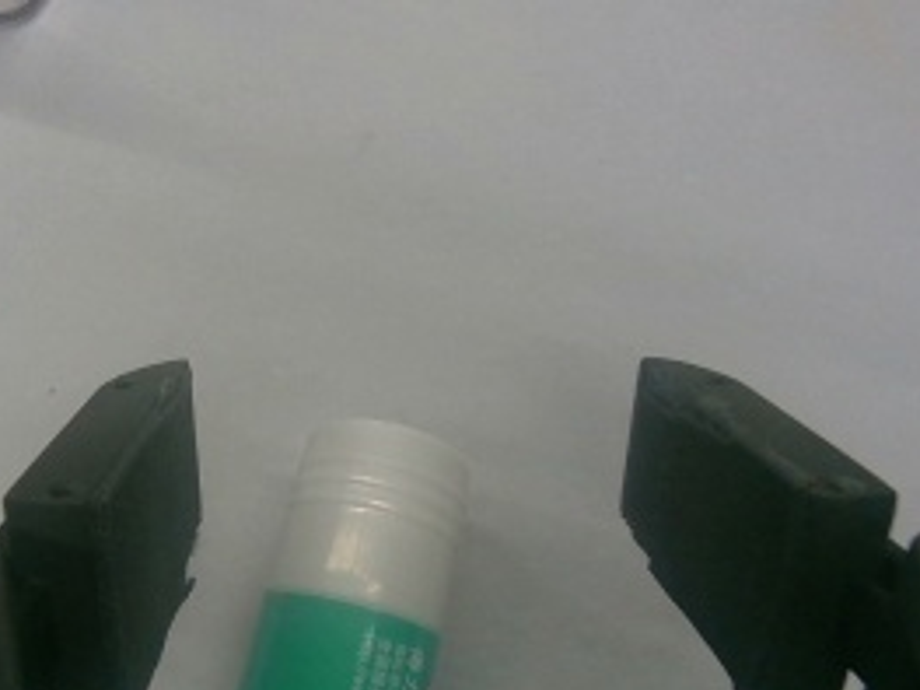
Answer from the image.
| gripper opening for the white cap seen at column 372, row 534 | 24 millimetres. |
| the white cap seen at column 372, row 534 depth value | 102 millimetres. |
